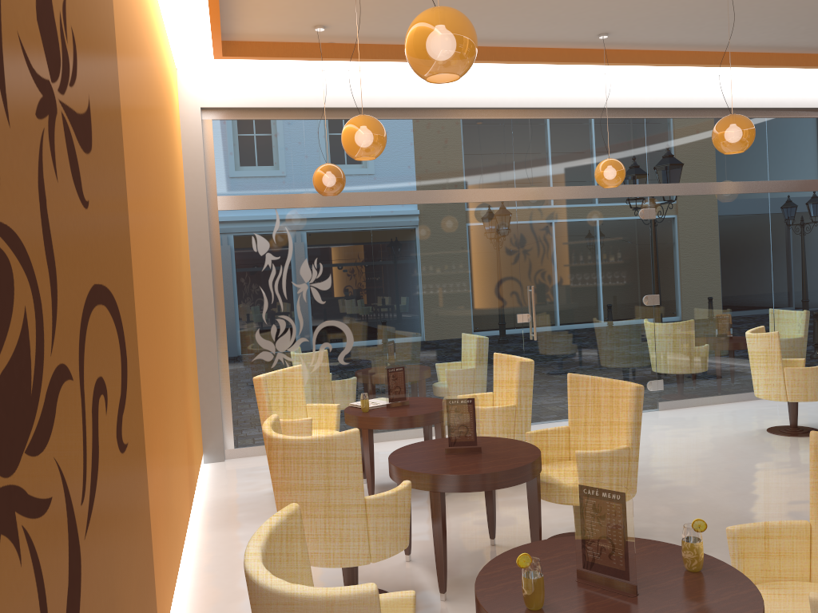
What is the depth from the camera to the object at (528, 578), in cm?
213.1
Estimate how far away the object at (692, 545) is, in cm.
233.4
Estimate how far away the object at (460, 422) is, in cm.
406.9
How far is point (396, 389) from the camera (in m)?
5.70
